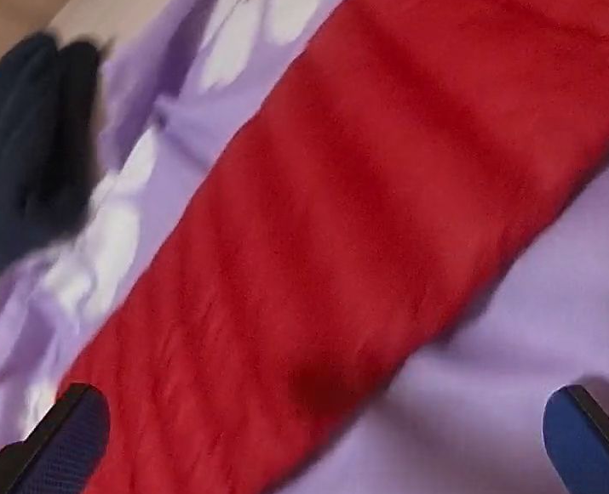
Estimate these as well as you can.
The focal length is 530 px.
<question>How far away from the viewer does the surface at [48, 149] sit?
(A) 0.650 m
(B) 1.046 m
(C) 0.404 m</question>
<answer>(C)</answer>
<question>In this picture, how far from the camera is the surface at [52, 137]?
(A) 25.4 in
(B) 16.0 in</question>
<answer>(B)</answer>
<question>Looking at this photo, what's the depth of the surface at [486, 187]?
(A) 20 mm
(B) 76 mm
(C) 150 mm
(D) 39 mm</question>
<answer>(C)</answer>
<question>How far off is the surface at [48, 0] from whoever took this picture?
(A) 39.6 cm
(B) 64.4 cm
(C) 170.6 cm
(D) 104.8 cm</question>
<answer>(D)</answer>
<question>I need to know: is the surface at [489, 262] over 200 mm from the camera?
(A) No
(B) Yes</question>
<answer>(A)</answer>
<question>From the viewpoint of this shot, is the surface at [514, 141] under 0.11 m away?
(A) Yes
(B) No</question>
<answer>(B)</answer>
